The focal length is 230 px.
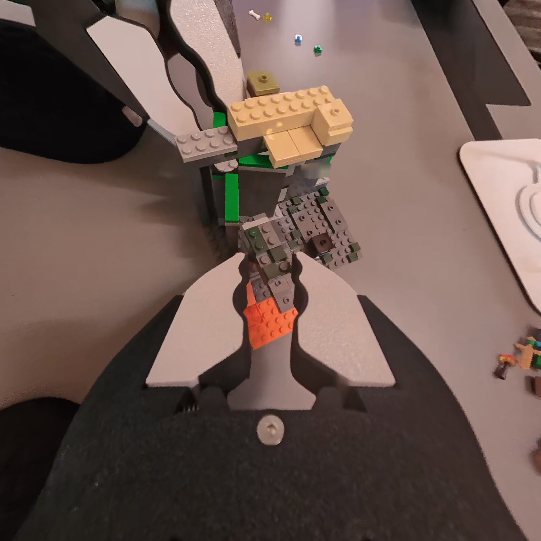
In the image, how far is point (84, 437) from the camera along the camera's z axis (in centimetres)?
5.2

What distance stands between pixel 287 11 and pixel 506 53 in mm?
364

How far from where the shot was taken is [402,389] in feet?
0.20

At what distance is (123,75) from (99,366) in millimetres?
183

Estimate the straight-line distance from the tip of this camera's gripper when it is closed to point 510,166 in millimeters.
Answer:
356

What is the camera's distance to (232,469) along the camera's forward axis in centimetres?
4.4

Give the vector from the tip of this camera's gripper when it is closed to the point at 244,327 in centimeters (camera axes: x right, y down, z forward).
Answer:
(-0.9, 2.9, -6.5)

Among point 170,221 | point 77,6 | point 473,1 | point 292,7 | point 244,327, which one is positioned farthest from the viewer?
point 473,1

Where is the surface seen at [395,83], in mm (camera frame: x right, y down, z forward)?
(168, -251, 304)

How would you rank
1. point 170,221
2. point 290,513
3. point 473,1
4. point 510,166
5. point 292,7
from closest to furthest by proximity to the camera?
point 290,513
point 170,221
point 510,166
point 292,7
point 473,1

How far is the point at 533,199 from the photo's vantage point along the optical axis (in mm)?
266

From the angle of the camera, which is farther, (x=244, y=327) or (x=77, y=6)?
(x=77, y=6)

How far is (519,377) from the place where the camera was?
21.1 centimetres

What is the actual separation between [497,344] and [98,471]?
1.002ft

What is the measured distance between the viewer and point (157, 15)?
0.444ft

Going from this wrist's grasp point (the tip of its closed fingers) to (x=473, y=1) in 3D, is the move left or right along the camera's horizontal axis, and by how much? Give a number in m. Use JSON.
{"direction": "right", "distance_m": 0.358}

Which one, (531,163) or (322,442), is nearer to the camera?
(322,442)

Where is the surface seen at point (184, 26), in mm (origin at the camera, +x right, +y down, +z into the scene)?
(-46, -133, 123)

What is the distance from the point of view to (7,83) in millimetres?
192

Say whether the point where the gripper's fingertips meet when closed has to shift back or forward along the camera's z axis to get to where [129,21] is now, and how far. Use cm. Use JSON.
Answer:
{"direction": "back", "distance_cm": 2.9}

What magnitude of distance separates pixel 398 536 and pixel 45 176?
0.29 metres

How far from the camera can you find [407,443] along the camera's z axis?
47 mm

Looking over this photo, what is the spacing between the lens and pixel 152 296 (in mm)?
181

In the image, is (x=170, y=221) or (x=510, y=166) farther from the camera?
(x=510, y=166)

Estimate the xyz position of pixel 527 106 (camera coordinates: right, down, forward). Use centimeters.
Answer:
(38.1, -24.2, 33.6)

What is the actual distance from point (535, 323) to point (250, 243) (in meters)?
0.31
